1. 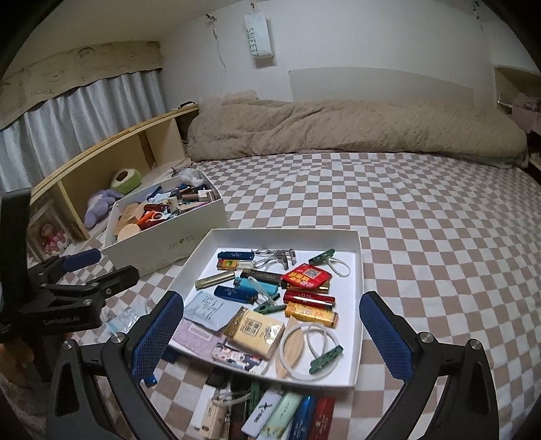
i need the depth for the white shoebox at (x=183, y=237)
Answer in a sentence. Seen from the camera, the white shoebox at (x=183, y=237) lies at a depth of 44.3 cm.
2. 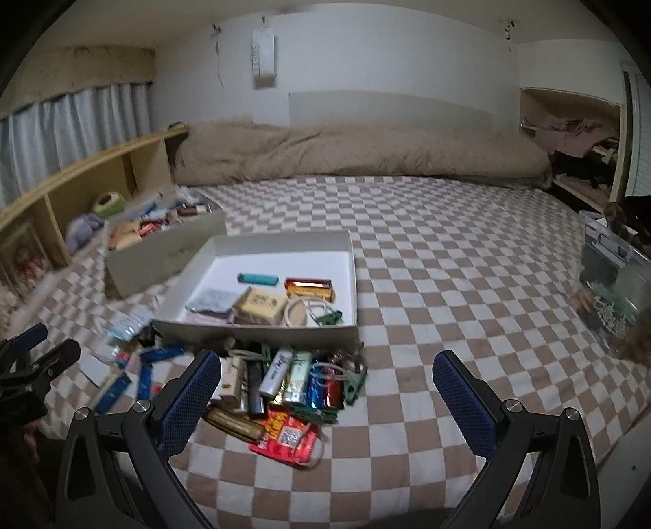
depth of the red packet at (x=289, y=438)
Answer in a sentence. Measured from the camera, the red packet at (x=289, y=438) is 22.2 cm away.
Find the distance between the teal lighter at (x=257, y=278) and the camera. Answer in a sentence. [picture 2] Measured from the camera, the teal lighter at (x=257, y=278) is 44.9 cm away.
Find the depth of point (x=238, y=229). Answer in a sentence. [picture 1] Along the camera's viewing axis, point (x=238, y=229) is 43.7 cm out.
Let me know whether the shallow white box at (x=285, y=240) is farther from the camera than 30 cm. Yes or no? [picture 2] Yes.
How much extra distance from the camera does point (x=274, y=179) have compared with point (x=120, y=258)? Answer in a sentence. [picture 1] The range offset of point (x=274, y=179) beyond point (x=120, y=258) is 33.0 cm.
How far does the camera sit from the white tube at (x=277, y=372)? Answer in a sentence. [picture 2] The distance between the lens and the white tube at (x=277, y=372) is 28.0 cm.
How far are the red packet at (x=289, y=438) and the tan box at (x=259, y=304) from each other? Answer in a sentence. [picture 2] The red packet at (x=289, y=438) and the tan box at (x=259, y=304) are 19.9 cm apart.
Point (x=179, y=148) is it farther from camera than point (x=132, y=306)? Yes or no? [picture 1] Yes.
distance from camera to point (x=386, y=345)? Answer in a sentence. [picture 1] From where the picture was taken, point (x=386, y=345) is about 7.5 cm away.
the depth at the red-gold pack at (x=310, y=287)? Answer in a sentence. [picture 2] Relative to the camera, the red-gold pack at (x=310, y=287) sits at a depth of 41.9 cm.
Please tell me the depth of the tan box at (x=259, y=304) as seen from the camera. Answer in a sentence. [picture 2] The tan box at (x=259, y=304) lies at roughly 36.2 cm from the camera.
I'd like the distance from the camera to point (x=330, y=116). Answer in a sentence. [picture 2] The distance from the camera to point (x=330, y=116) is 111.1 cm.
